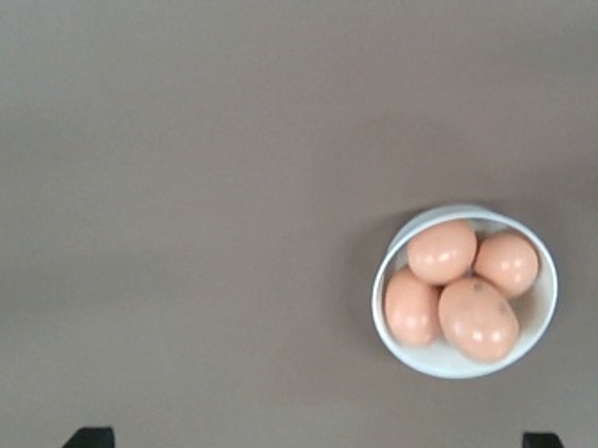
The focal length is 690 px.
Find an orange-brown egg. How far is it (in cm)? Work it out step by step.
Location: (506, 263)
Edge pixels: (482, 243), (534, 280)
Size in the image = sqrt((534 - 482)**2 + (280 - 243)**2) = 64 px
Actual size ~ 4.0 cm
Depth = focal length * actual size / size in the image = 690 * 4.0 / 64 = 43.1 cm
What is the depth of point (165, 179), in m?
0.445
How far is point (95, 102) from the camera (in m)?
0.424
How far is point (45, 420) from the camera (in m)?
0.507
